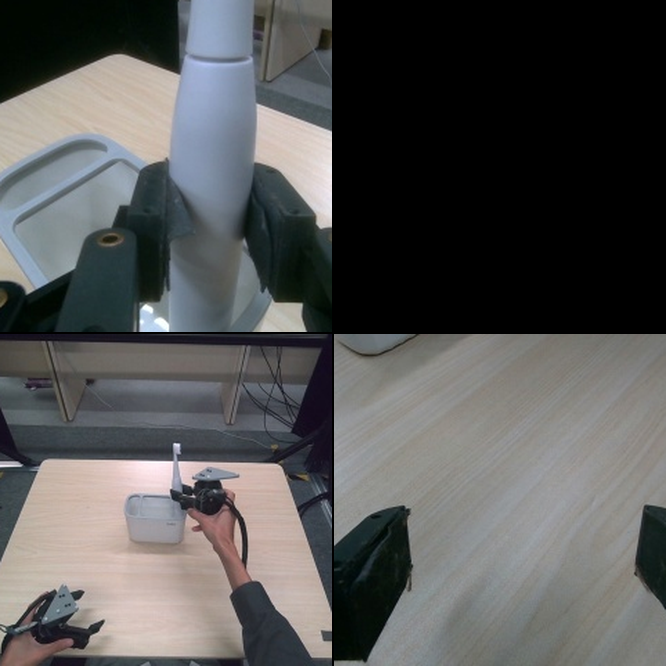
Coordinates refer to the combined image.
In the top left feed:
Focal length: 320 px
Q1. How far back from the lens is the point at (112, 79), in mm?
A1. 491 millimetres

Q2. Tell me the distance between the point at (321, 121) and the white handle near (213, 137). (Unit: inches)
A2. 57.1 inches

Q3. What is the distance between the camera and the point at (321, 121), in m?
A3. 1.358 metres

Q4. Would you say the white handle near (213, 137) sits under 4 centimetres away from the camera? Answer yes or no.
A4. no

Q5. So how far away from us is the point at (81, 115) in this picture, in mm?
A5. 427 millimetres

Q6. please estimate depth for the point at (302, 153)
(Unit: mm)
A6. 334 millimetres

